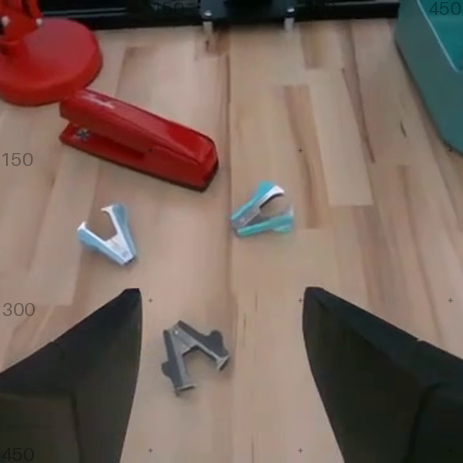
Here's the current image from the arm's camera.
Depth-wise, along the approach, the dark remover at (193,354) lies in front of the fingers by eighteen centimetres.
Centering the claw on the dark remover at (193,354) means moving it one centimetre to the left and fifteen centimetres down.
